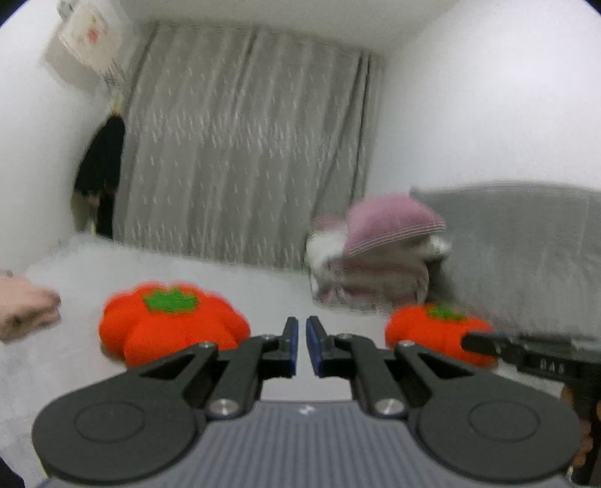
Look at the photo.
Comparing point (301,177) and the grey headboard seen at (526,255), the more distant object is point (301,177).
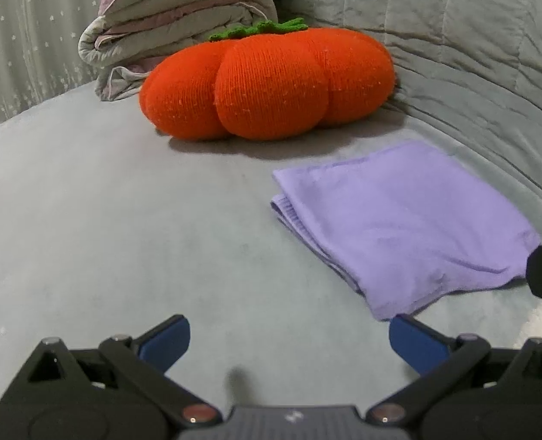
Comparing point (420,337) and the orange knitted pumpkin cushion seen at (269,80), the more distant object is the orange knitted pumpkin cushion seen at (269,80).
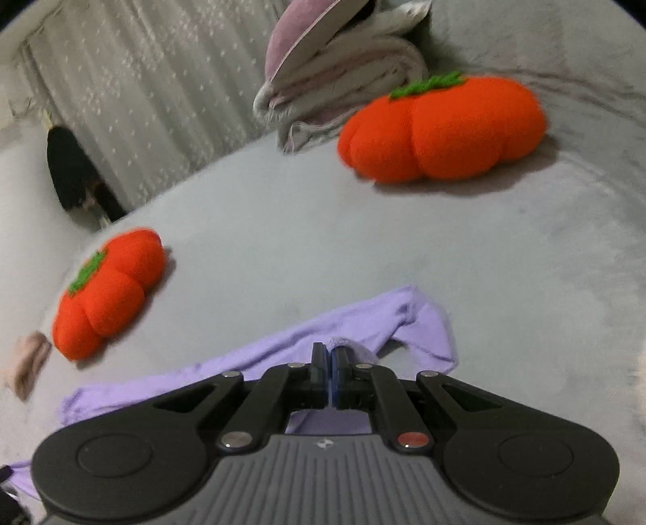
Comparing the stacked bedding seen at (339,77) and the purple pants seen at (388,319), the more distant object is the stacked bedding.
